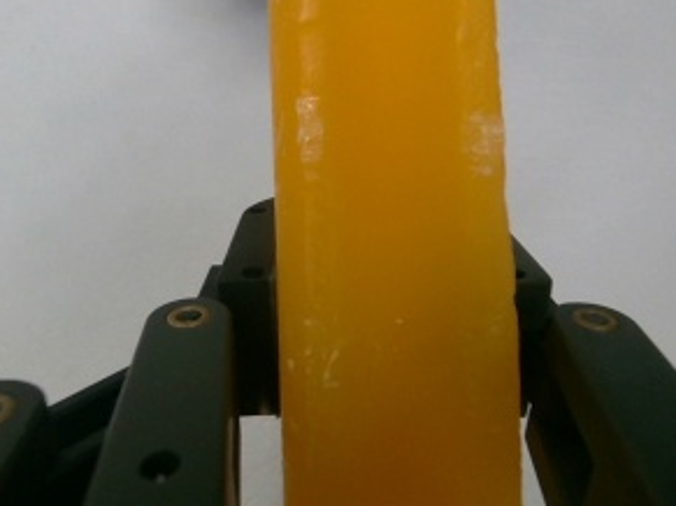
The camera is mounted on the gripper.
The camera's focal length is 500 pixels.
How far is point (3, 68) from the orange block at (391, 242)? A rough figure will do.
23 centimeters
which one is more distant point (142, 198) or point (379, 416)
Point (142, 198)
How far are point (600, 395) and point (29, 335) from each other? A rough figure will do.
20 centimeters
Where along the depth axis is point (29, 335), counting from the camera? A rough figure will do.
19 centimeters
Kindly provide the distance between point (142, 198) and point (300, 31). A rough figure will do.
15 centimeters
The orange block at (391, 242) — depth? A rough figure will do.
7 centimeters
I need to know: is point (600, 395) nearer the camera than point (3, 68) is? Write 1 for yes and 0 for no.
1
